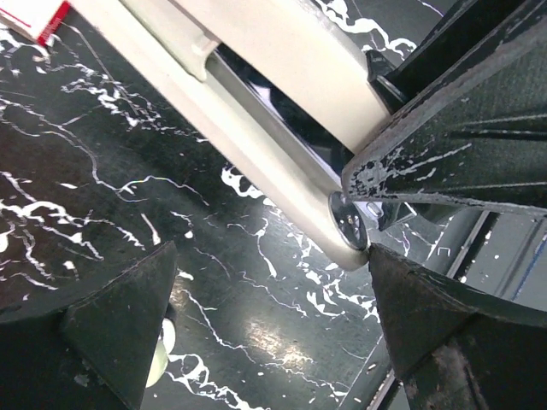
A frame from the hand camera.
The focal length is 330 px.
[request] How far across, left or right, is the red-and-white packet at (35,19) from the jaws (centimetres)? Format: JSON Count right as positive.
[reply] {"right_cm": -16.5}
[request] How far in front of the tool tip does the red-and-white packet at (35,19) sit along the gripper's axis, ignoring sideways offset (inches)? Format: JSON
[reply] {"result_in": 6.5}
